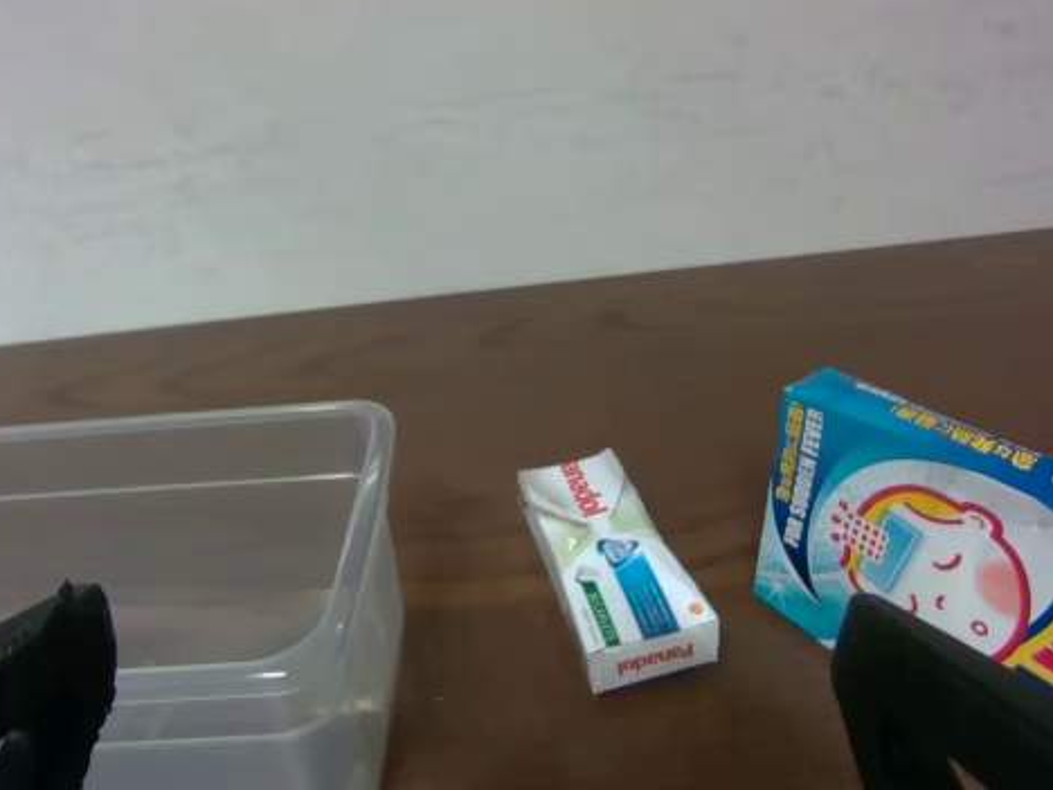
Query: How far should the jaws open to grab the white Panadol box located at (642, 617)?
Result: Just about 5 centimeters.
Query: How much distance separates the camera from the white Panadol box located at (642, 617)?
Result: I'd say 27 centimeters.
Query: Give an estimate of the distance between the white Panadol box located at (642, 617) and the container located at (201, 509).
Result: I get 19 centimeters.
